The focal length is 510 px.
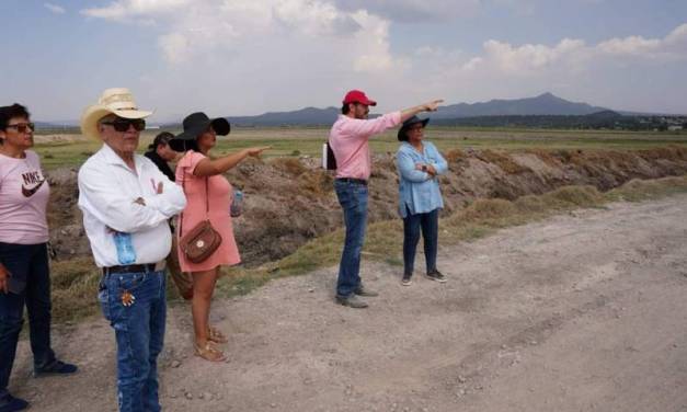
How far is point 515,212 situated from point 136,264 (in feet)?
32.5

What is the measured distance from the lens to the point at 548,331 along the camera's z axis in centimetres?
495

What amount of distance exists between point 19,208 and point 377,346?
9.91 feet

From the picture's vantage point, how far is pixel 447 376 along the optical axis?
4.07 metres

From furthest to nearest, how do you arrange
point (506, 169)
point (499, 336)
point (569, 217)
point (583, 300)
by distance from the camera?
point (506, 169)
point (569, 217)
point (583, 300)
point (499, 336)

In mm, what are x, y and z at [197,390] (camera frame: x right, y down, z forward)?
(-1081, 1369, 3809)

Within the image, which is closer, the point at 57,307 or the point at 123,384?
the point at 123,384

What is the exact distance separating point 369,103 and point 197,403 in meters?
3.21

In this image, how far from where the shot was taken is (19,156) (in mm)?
3652

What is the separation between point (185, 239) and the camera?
3898mm

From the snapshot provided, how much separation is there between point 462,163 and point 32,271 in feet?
71.2

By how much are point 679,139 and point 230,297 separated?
69544 millimetres

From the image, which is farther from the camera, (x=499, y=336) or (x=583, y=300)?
(x=583, y=300)

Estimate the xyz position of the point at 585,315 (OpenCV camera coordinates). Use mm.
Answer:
(2525, 1137, 5355)

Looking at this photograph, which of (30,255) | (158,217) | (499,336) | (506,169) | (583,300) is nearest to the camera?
(158,217)

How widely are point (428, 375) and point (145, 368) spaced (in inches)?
86.1

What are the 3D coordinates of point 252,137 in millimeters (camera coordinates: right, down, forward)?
(-12496, -9410, 70562)

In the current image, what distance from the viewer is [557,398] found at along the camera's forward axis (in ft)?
12.2

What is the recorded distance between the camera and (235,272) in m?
6.80

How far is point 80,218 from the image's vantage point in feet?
43.0

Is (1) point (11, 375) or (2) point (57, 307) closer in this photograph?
(1) point (11, 375)

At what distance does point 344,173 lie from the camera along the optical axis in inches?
209

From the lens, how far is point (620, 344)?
462cm
